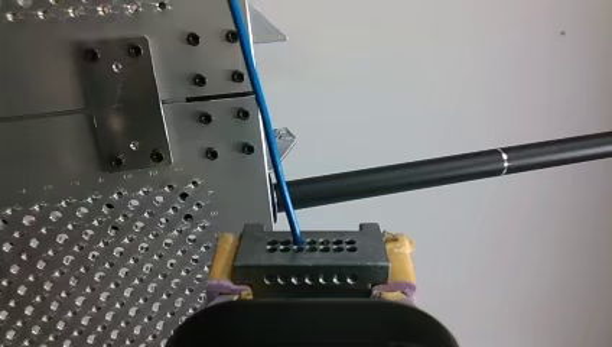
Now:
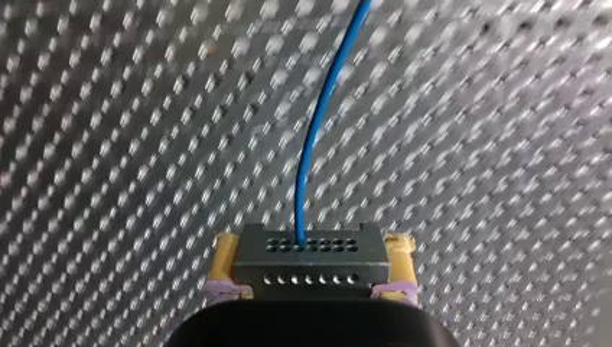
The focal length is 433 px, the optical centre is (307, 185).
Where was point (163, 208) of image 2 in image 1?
out of view
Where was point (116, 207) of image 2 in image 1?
out of view
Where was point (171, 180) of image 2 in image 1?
out of view
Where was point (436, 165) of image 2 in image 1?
[82, 326]
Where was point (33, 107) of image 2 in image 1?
out of view
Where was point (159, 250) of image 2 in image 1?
out of view
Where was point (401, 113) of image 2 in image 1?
[42, 295]
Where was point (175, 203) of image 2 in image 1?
out of view
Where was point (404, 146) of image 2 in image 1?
[52, 317]
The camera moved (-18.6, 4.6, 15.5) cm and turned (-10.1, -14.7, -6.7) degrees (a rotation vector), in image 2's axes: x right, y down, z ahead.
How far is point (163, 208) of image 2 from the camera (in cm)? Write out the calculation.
Match in image 1: out of view, so can't triangulate
Depth ≈ 31.2 cm
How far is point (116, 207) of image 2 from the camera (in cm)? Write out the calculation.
Match in image 1: out of view, so can't triangulate
Depth ≈ 31.3 cm
